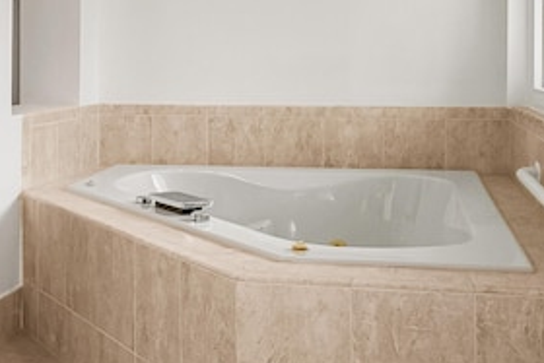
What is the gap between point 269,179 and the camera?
3.57 m

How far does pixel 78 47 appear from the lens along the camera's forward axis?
12.2 feet

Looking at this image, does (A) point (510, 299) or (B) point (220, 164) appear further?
(B) point (220, 164)

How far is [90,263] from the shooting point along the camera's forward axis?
105 inches

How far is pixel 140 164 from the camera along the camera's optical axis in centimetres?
386

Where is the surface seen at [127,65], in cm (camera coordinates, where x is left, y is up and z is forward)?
(69, 55, 391)

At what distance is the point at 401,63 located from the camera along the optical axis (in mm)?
3717

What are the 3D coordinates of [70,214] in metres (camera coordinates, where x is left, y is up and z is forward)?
(0.68, -0.11, 2.80)

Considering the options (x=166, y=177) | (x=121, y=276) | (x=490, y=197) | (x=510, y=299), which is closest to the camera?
(x=510, y=299)

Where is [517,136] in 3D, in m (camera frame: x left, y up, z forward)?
(-0.99, 0.18, 3.47)

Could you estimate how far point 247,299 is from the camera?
193 centimetres

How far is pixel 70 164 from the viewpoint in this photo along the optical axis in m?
3.61

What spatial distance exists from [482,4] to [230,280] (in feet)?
7.23

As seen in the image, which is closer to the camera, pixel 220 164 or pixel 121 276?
pixel 121 276

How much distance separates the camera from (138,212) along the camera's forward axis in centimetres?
269

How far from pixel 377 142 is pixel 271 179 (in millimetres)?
527

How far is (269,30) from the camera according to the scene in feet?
12.4

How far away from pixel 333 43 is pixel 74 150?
125cm

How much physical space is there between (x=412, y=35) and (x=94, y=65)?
1.47m

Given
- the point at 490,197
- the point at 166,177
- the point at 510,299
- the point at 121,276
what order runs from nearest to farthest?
the point at 510,299
the point at 121,276
the point at 490,197
the point at 166,177

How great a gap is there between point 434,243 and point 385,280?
1.13 metres

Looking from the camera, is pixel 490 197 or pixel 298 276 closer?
pixel 298 276

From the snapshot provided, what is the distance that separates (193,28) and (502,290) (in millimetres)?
2379
